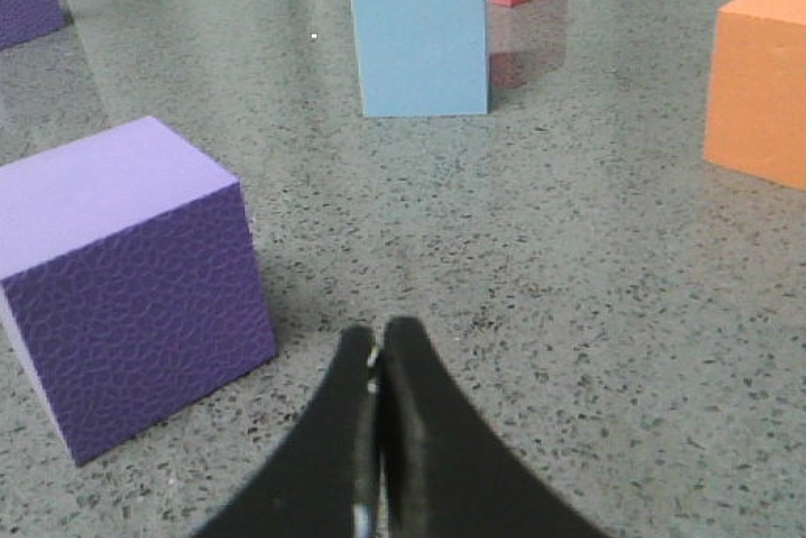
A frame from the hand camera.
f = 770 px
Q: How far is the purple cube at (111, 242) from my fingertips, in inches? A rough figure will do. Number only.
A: 4
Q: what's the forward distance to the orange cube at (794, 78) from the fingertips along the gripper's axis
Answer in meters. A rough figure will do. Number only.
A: 0.16
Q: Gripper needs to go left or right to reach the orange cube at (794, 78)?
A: right
